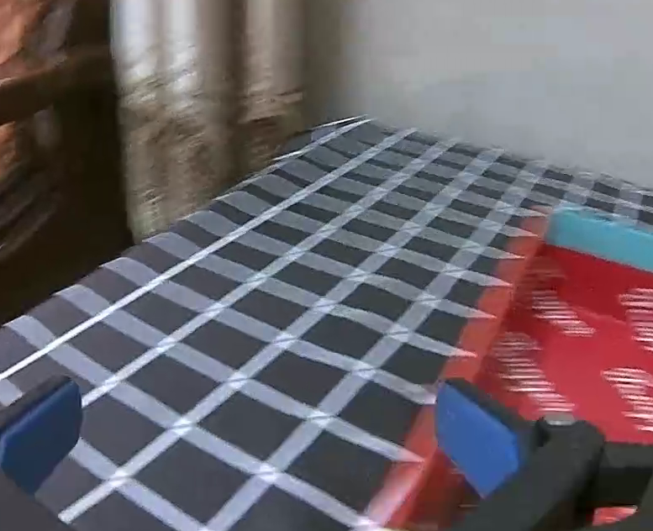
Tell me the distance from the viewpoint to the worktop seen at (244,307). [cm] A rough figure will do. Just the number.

35

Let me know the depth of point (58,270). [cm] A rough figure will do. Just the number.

72

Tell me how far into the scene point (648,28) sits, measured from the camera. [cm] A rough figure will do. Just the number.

49

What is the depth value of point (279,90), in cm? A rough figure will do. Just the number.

65

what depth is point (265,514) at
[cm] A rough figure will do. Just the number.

23

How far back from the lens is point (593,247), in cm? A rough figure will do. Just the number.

33

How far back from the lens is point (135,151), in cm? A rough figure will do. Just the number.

66

